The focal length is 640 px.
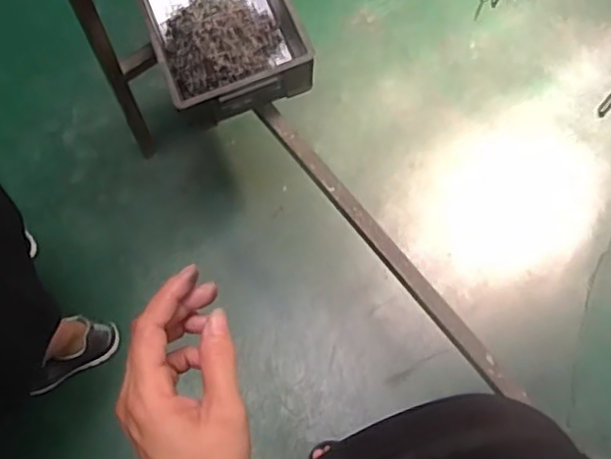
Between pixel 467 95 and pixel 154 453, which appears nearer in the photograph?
pixel 154 453

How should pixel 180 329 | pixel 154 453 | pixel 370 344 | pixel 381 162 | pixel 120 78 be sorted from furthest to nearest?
pixel 381 162 > pixel 370 344 > pixel 120 78 > pixel 180 329 > pixel 154 453

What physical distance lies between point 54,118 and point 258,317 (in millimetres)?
717

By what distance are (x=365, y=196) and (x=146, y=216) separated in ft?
1.65

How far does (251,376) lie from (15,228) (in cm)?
57.8

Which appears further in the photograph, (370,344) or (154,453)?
(370,344)

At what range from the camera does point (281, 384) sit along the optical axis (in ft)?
4.31

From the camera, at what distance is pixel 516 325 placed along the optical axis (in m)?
1.38

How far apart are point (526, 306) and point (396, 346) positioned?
295mm

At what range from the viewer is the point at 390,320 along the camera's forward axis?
1372 millimetres

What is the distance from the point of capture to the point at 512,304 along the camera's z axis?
1.40m

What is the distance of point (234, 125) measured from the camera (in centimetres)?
152.2

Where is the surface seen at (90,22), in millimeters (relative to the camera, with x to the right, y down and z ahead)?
(-351, -337, 1029)

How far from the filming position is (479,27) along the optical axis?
64.24 inches

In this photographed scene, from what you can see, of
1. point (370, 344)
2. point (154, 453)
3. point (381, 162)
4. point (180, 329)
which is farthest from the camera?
point (381, 162)

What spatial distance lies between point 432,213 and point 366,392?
43.8 cm

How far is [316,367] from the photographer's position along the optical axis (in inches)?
52.53

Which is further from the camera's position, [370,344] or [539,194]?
[539,194]

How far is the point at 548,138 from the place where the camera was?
1.56m

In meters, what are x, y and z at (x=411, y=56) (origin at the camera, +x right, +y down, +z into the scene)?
(0.256, -0.422, 1.591)

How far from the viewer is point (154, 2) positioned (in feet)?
3.98

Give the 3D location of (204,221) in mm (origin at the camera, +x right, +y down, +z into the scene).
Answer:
(-232, -18, 1445)

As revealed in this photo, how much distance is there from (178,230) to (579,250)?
0.90m
